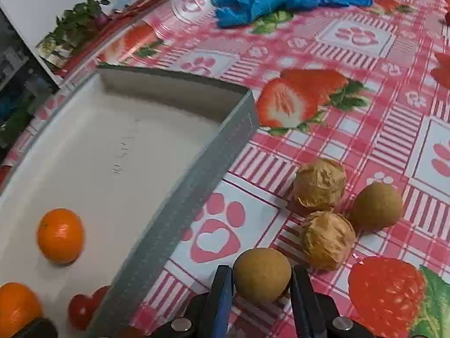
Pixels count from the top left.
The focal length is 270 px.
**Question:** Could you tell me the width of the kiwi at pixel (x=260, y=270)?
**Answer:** about 1.0 in

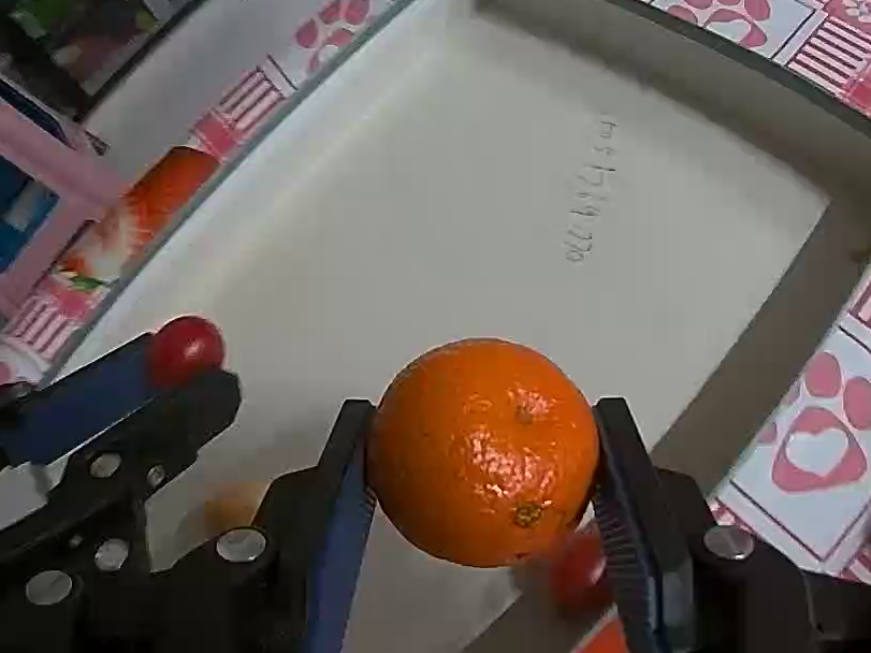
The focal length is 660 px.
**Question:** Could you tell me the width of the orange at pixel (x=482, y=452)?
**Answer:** about 1.4 in

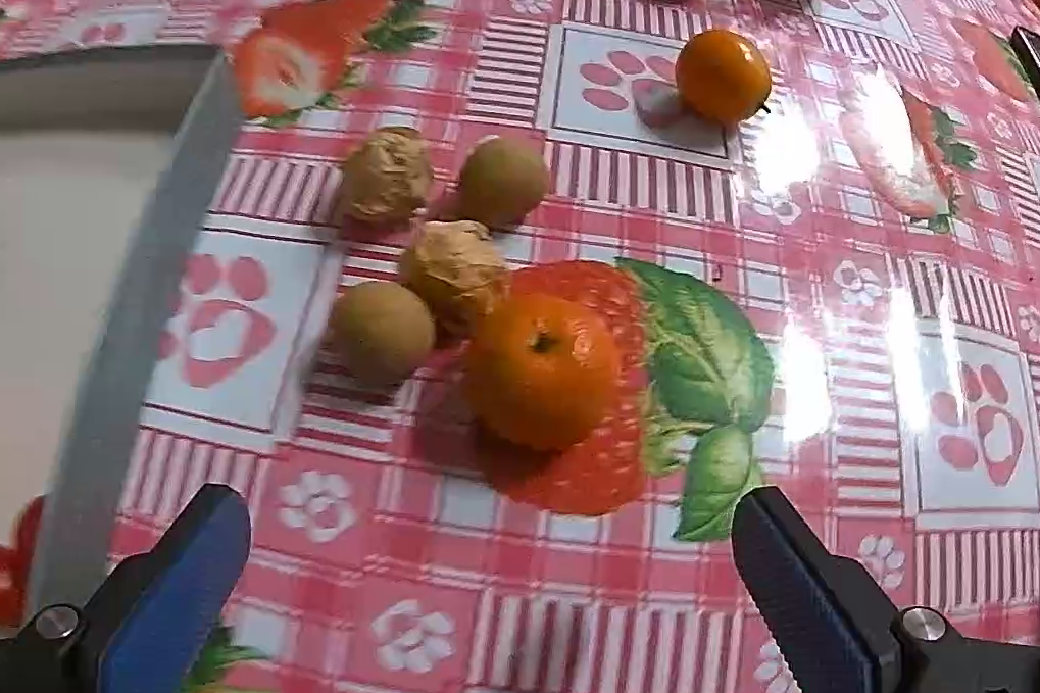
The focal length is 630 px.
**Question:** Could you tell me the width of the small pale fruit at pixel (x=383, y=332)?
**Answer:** about 1.0 in

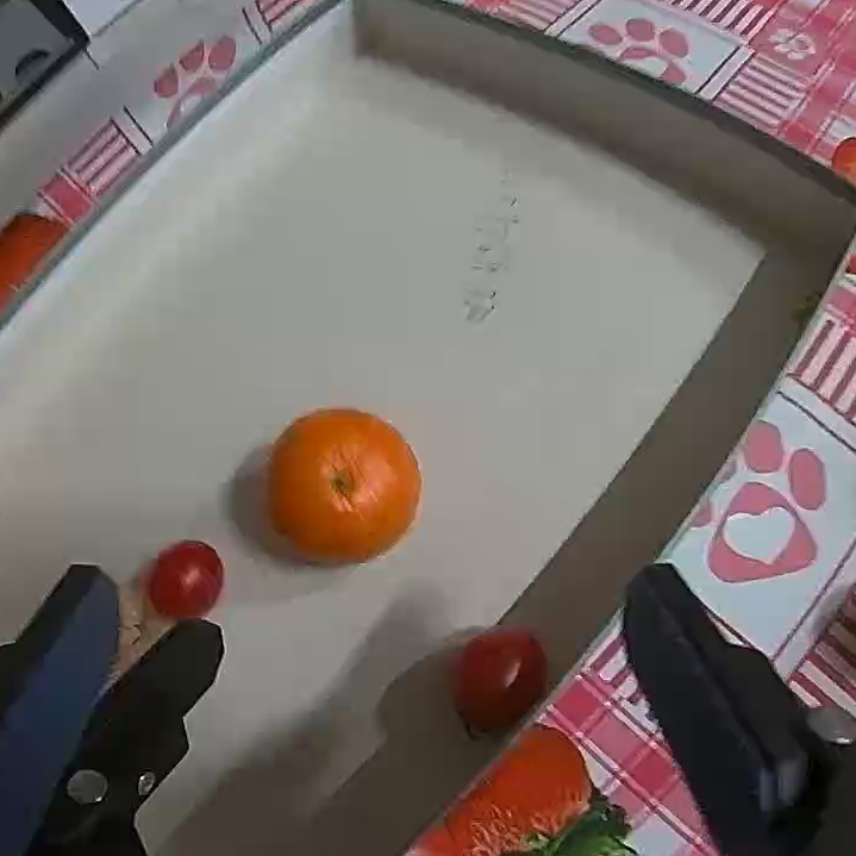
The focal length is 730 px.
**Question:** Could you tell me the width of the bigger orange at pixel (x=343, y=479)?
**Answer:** about 1.5 in

